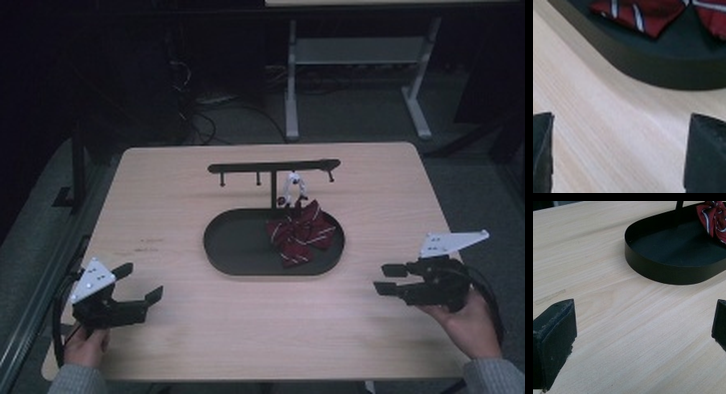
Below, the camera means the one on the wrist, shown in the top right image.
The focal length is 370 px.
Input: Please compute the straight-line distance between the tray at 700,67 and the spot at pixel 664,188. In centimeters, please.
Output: 7.1 centimeters
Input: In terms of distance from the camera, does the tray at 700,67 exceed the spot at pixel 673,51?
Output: no
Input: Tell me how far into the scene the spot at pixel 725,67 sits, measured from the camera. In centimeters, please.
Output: 21.5 centimeters
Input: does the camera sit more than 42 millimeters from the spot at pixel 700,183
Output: yes
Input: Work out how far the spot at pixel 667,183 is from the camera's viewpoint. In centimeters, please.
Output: 19.6 centimeters
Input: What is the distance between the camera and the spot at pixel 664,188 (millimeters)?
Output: 195 millimeters
